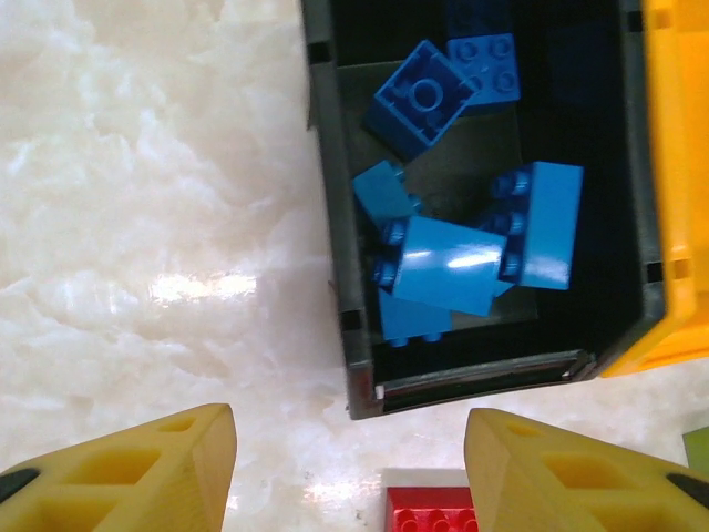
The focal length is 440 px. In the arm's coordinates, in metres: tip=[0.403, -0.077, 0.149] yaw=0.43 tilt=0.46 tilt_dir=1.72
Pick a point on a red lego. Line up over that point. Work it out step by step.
Red lego: at (414, 509)
Where the gripper would land: (314, 330)
Error right in the image ≈ 0.050 m
Error up in the image ≈ -0.090 m
Image right, in the arm's axes = (cos(yaw), sin(yaw)) = (cos(0.43), sin(0.43)) = (0.909, 0.417)
Image up, in the arm's axes = (-sin(yaw), cos(yaw)) = (-0.417, 0.909)
Move = error right * image right + error up * image up = 0.050 * (0.909, 0.417) + (-0.090) * (-0.417, 0.909) = (0.083, -0.061) m
Goal = tip + move = (0.403, -0.077) + (0.083, -0.061) = (0.486, -0.138) m
Distance to move = sqrt(0.083^2 + (-0.061)^2) = 0.103 m
Lined up before moving (within 0.02 m)? 0.103 >= 0.02, so no
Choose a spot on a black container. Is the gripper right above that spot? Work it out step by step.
Black container: at (579, 113)
Where the gripper would land: (314, 330)
Error right in the image ≈ 0.104 m
Error up in the image ≈ 0.097 m
Image right, in the arm's axes = (cos(yaw), sin(yaw)) = (cos(0.43), sin(0.43)) = (0.909, 0.417)
Image up, in the arm's axes = (-sin(yaw), cos(yaw)) = (-0.417, 0.909)
Move = error right * image right + error up * image up = 0.104 * (0.909, 0.417) + 0.097 * (-0.417, 0.909) = (0.054, 0.132) m
Goal = tip + move = (0.403, -0.077) + (0.054, 0.132) = (0.457, 0.055) m
Distance to move = sqrt(0.054^2 + 0.132^2) = 0.143 m
Lined up (within 0.02 m)? 0.143 >= 0.02, so no
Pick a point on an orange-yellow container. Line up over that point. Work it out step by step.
Orange-yellow container: at (676, 22)
Where the gripper would land: (314, 330)
Error right in the image ≈ 0.122 m
Error up in the image ≈ 0.121 m
Image right, in the arm's axes = (cos(yaw), sin(yaw)) = (cos(0.43), sin(0.43)) = (0.909, 0.417)
Image up, in the arm's axes = (-sin(yaw), cos(yaw)) = (-0.417, 0.909)
Move = error right * image right + error up * image up = 0.122 * (0.909, 0.417) + 0.121 * (-0.417, 0.909) = (0.060, 0.161) m
Goal = tip + move = (0.403, -0.077) + (0.060, 0.161) = (0.463, 0.084) m
Distance to move = sqrt(0.060^2 + 0.161^2) = 0.172 m
Lined up before moving (within 0.02 m)? 0.172 >= 0.02, so no
